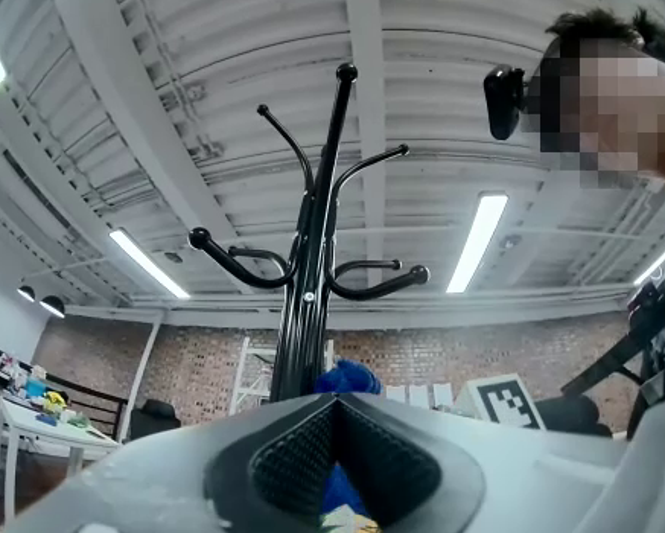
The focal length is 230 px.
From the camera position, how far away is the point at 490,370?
2.345 meters

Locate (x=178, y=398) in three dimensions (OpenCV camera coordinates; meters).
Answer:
(-2.124, 1.797, 2.539)

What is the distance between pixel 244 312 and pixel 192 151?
7.613 feet

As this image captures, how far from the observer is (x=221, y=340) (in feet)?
9.968

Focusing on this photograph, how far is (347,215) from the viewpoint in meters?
2.216

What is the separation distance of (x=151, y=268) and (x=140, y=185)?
2.902 ft

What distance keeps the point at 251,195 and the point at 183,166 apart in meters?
0.656

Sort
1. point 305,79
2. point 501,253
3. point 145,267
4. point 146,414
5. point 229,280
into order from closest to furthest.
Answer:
point 305,79
point 146,414
point 145,267
point 501,253
point 229,280

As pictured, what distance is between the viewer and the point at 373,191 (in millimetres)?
1774

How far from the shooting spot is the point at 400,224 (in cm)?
223.1

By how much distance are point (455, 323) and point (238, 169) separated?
305.1 cm

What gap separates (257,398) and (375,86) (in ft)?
10.475

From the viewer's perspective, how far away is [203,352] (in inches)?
115.75

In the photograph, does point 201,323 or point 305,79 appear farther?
point 201,323

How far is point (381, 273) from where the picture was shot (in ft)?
8.484

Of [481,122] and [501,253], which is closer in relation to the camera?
[481,122]

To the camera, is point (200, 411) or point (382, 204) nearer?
point (382, 204)

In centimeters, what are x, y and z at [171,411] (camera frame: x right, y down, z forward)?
(-159.7, 142.1, 174.7)

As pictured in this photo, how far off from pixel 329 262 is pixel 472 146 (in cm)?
190.6

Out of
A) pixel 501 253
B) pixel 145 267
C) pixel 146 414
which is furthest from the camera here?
pixel 501 253

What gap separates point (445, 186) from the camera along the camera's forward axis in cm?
184.3

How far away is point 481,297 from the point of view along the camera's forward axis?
251.5 centimetres

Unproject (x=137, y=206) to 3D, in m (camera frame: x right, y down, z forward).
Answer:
(-2.212, -0.714, 2.135)
